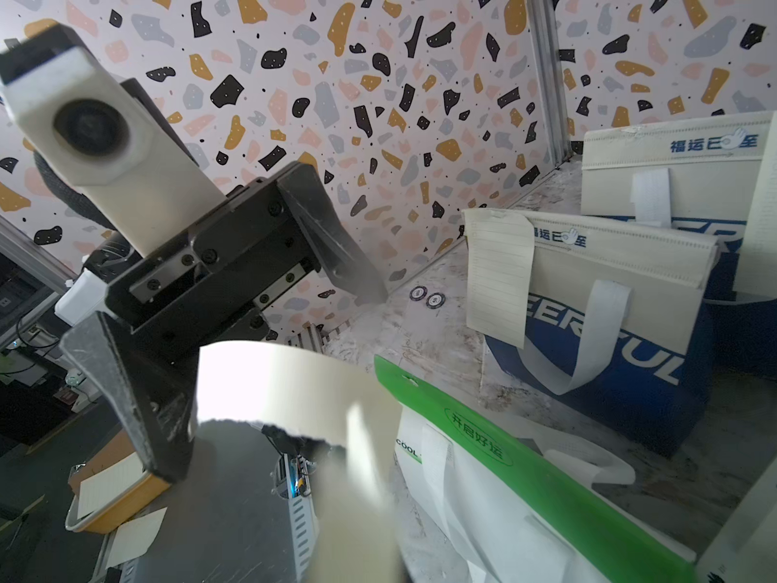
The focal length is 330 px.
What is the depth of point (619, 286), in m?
0.256
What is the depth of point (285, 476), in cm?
57.1
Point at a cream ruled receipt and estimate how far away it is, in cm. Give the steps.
Position in the image: (500, 231)
Endpoints: (498, 209), (501, 340)
Apparent span = √((501 − 498)² + (340 − 209)²) = 131 px
Physical span ≈ 13.7 cm
Depth = focal length × physical span / apparent span = 330 × 13.7 / 131 = 34.5 cm
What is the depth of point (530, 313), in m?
0.357
